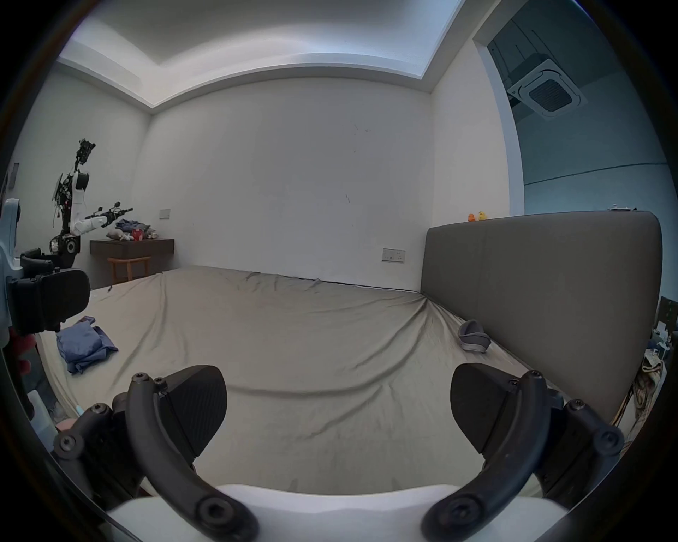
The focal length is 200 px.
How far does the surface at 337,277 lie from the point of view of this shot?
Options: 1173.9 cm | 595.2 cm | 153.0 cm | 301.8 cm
153.0 cm

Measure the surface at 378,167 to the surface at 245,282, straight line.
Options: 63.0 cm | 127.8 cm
127.8 cm

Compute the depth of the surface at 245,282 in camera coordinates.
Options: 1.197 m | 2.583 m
1.197 m

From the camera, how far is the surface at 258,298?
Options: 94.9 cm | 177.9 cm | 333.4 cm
94.9 cm

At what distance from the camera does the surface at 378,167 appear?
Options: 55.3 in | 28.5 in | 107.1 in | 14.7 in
55.3 in

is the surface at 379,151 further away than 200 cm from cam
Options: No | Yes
No

